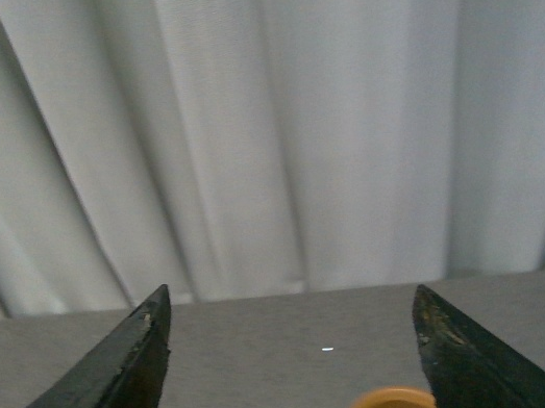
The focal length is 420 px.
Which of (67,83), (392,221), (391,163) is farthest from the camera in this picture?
(392,221)

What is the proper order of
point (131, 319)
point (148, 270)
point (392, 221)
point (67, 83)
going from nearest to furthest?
point (131, 319), point (67, 83), point (392, 221), point (148, 270)

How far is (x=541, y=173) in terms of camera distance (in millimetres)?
432

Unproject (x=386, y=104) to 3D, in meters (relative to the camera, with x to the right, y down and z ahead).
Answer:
(0.102, -0.090, 0.379)

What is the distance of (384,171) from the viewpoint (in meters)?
0.420

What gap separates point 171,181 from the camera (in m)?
0.449

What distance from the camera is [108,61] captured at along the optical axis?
37.1cm

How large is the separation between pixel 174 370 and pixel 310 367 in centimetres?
15.1

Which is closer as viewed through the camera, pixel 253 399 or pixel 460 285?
pixel 253 399

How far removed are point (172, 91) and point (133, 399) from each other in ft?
1.041

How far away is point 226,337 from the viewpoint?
484 millimetres

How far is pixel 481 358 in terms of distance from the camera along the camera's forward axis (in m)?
0.077

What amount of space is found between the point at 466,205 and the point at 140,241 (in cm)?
37.4

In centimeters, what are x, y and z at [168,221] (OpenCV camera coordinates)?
(-12.2, 2.0, 47.8)

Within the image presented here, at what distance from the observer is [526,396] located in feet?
0.222

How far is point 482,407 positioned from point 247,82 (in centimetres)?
32.6

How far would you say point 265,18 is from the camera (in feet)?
1.174

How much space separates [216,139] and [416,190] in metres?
0.211

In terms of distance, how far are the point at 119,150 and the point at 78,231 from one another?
0.401ft

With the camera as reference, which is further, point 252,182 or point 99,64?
point 252,182

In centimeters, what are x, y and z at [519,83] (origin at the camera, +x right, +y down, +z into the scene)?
(22.9, -11.2, 39.4)

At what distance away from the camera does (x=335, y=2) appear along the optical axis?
1.125 feet

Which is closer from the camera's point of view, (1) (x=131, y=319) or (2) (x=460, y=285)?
(1) (x=131, y=319)
